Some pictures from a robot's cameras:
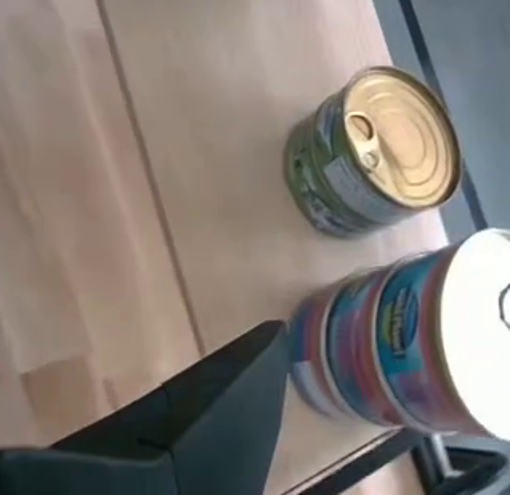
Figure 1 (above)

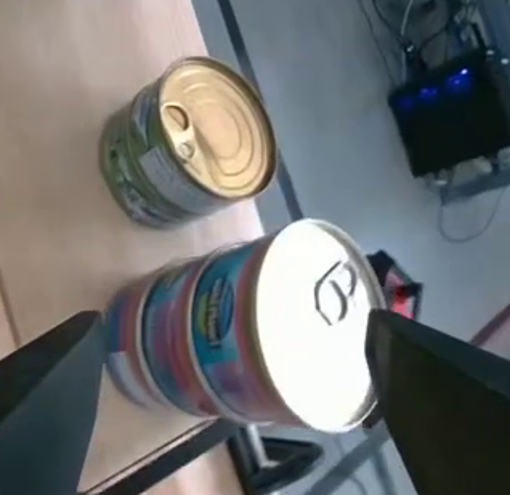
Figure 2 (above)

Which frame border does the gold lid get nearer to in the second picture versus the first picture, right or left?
Left.
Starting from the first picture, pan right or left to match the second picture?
Right.
